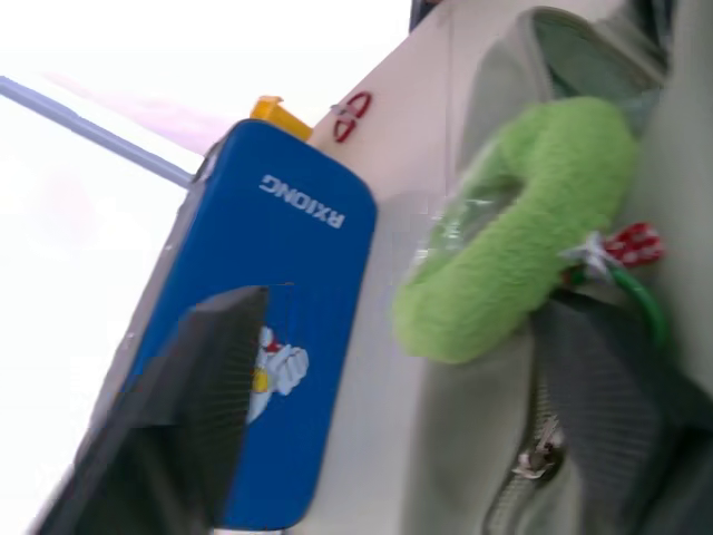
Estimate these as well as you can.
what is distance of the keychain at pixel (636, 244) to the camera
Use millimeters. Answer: 93
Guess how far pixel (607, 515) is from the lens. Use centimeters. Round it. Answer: 7
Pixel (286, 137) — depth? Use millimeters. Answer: 450
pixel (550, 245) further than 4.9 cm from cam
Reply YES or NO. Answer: YES
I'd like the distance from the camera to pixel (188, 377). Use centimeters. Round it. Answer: 6
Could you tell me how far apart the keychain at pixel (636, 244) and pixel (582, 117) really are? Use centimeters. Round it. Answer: 3
